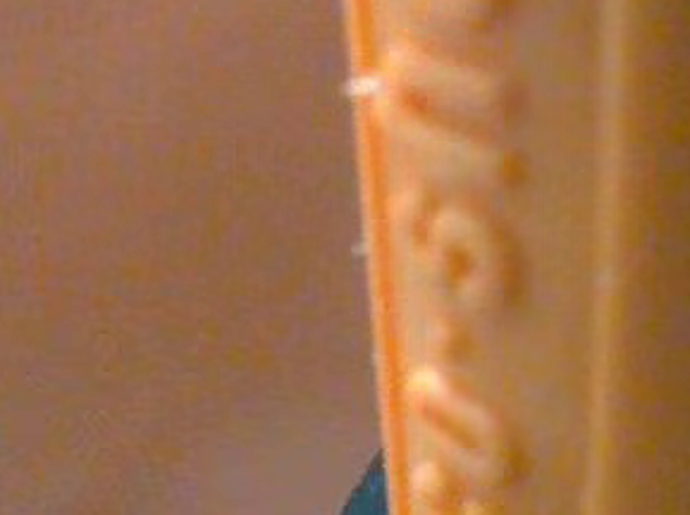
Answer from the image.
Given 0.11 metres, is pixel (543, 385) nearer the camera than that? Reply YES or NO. YES
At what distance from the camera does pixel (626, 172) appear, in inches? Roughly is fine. 2 inches
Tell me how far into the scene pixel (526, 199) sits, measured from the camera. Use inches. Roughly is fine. 2 inches
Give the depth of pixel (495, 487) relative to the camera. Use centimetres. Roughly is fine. 6 centimetres
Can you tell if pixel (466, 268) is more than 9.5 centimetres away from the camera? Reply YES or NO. NO
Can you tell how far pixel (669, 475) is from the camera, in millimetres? 53 millimetres
